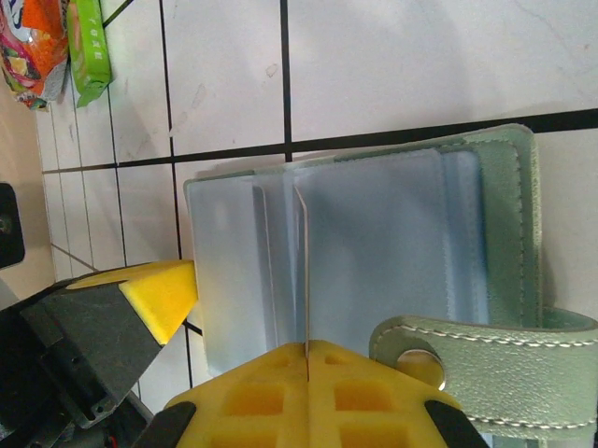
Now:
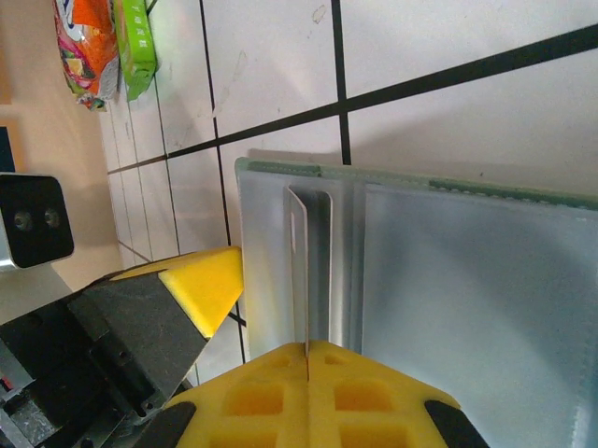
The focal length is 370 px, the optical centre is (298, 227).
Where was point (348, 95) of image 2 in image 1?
[293, 139]
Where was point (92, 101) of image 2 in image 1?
[32, 100]
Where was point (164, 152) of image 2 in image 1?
[114, 161]
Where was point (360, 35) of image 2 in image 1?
[304, 94]
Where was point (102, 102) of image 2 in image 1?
[44, 102]
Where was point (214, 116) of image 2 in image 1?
[171, 135]
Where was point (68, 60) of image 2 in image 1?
[11, 58]
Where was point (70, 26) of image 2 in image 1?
[16, 26]
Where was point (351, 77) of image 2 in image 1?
[296, 126]
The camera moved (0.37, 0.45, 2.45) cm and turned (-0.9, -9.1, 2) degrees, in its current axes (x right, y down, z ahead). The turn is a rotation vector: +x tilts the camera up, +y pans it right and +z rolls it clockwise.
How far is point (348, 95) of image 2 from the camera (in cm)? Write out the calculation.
Same point in image 1: (293, 139)
Lens distortion: small
With the camera's turn undone = (293, 139) rotated by (0.9, 9.1, -2) degrees = (349, 131)
Parallax in y = 131 - 95 = 36 px
Pixels from centre = 131 - 227 = -96 px
Depth = (focal length × move down - pixels from centre × move ahead) / parallax = (370 × 0.45 - (-96) × 2.45) / 36 = (166.5 - (-235.2)) / 36 = 401.7 / 36 = 11.2 cm
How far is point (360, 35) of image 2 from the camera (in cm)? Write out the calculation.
Same point in image 1: (304, 94)
Lens distortion: small
With the camera's turn undone = (304, 94) rotated by (0.9, 9.1, -2) degrees = (359, 84)
Parallax in y = 84 - 35 = 49 px
Pixels from centre = 84 - 227 = -143 px
Depth = (focal length × move down - pixels from centre × move ahead) / parallax = (370 × 0.45 - (-143) × 2.45) / 49 = (166.5 - (-350.35)) / 49 = 516.85 / 49 = 10.5 cm
